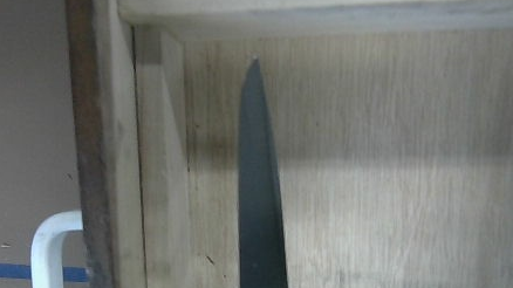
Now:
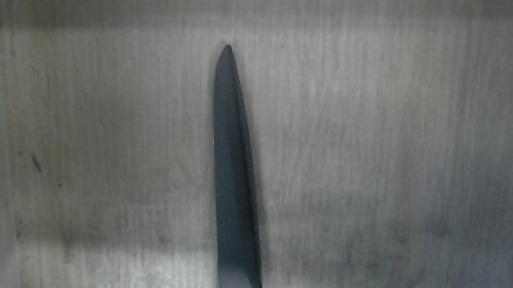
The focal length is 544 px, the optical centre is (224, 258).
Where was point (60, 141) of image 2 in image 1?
[226, 246]
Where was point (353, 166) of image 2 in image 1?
[442, 263]
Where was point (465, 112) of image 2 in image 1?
out of view
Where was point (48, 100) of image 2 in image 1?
[218, 218]
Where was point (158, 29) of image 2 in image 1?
[298, 170]
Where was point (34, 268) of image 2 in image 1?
out of view
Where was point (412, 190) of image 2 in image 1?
[489, 280]
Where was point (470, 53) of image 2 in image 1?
out of view
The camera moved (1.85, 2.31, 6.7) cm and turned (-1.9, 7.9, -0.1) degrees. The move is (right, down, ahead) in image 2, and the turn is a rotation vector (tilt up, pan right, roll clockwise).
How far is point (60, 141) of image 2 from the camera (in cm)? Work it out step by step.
Same point in image 1: (226, 246)
Lens distortion: small
With the camera's turn undone = (226, 246) rotated by (1.9, -7.9, 0.1) degrees = (151, 228)
Disparity in x = 151 - 60 = 91 px
Pixels from centre = 151 - 224 = -73 px
Depth = (focal length * move right - pixels from centre * move ahead) / disparity = (544 * 1.85 - (-73) * 6.7) / 91 = (1006.4 - (-489.1)) / 91 = 1495.5 / 91 = 16.4 cm
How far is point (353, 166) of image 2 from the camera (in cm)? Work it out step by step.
Same point in image 1: (442, 263)
Lens distortion: small
With the camera's turn undone = (442, 263) rotated by (1.9, -7.9, 0.1) degrees = (359, 245)
Disparity in y = 245 - 166 = 79 px
Pixels from centre = 245 - 258 = -13 px
Depth = (focal length * move down - pixels from centre * move ahead) / disparity = (544 * 2.31 - (-13) * 6.7) / 79 = (1256.64 - (-87.1)) / 79 = 1343.74 / 79 = 17.0 cm
